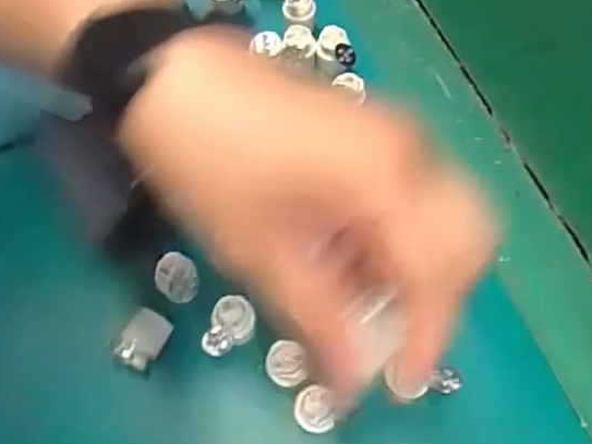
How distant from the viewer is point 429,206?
0.605 feet

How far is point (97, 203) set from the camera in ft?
1.099

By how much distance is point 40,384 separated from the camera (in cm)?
37.7

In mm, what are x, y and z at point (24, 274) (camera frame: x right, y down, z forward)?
(-155, 29, 360)

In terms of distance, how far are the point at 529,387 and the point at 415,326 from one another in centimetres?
14.2

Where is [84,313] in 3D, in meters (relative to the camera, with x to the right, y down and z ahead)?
(-0.123, 0.052, 0.370)

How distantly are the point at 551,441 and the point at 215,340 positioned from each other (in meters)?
0.170

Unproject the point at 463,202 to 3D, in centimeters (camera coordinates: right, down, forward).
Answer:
(5.0, -0.6, 19.0)

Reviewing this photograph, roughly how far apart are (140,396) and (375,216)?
0.244m

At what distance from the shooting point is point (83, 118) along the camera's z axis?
0.297m

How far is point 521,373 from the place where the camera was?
12.66 inches

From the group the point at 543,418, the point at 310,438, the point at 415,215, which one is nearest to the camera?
the point at 415,215

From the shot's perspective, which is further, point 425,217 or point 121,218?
point 121,218

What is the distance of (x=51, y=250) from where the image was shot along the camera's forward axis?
353 millimetres

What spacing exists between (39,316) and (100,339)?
0.038 m

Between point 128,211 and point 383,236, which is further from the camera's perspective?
point 128,211

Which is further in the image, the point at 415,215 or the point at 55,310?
the point at 55,310

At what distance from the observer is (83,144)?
0.309 meters

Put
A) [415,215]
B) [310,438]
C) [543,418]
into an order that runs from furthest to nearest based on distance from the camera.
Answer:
[310,438], [543,418], [415,215]

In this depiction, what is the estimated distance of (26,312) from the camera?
370 mm

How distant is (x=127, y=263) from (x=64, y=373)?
8.0 cm

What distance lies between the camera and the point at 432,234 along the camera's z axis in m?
0.189

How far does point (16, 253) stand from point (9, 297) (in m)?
0.030
